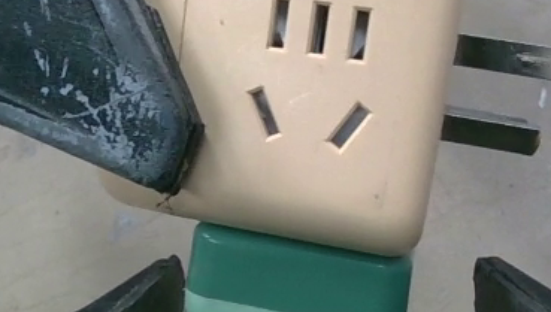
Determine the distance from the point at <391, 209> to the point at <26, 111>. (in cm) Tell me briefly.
They're about 5.8 centimeters apart.

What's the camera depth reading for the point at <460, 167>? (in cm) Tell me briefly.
26.5 centimeters from the camera.

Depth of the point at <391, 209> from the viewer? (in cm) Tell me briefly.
About 9.9 centimeters from the camera.

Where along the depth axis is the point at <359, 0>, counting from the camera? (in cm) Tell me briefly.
Roughly 9.6 centimeters.

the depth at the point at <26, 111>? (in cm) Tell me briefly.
Around 10.3 centimeters.

